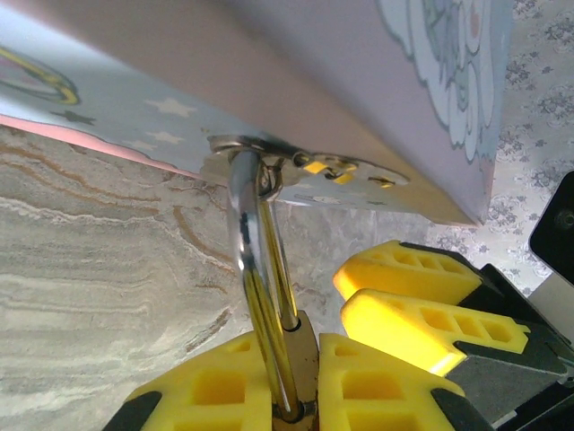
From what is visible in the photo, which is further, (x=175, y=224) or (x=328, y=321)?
(x=328, y=321)

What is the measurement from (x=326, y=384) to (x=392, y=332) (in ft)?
0.16

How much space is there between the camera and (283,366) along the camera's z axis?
0.06 m

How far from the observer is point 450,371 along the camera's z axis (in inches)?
3.96

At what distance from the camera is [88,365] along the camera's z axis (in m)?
0.10

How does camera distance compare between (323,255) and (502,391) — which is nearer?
(502,391)

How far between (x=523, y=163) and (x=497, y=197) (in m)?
0.06

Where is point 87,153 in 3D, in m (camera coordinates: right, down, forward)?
(-0.050, -0.016, 0.088)

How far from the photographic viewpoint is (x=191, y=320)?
0.417ft

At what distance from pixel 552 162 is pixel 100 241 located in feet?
2.00

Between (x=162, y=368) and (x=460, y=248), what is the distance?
54.8cm

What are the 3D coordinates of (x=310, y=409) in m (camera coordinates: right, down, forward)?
(0.004, 0.033, 0.060)

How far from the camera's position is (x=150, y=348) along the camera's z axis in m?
0.11

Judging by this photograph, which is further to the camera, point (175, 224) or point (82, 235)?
point (175, 224)

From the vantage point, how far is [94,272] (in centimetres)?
9.4

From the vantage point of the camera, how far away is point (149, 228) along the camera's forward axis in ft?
0.35

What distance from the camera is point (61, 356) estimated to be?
88 millimetres
